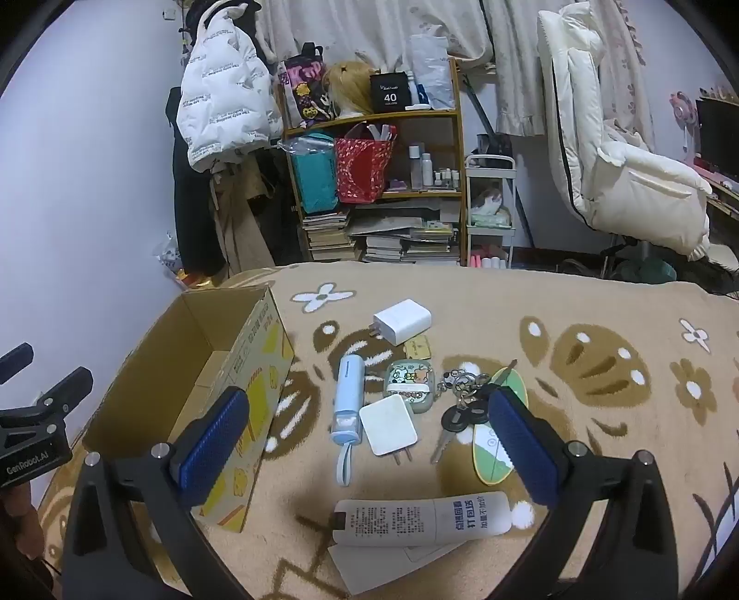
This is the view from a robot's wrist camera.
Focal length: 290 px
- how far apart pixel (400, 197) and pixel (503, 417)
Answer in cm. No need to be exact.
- 108 cm.
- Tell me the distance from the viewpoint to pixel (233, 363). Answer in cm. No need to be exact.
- 23 cm.
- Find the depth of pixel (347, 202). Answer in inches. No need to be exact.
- 41 in.
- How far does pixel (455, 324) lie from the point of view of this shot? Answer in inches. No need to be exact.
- 15 in.
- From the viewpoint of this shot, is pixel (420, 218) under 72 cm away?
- No.
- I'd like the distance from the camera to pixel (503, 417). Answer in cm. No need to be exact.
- 9 cm.
